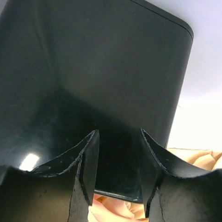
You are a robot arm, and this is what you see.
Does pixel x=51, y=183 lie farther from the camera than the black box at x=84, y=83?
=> Nope.
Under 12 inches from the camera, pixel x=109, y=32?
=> Yep.
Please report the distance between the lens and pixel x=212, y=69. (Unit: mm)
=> 238 millimetres.
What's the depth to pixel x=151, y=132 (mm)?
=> 170 millimetres.
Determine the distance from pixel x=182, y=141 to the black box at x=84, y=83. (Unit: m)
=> 0.293 metres.
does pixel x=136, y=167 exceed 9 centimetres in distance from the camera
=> Yep.
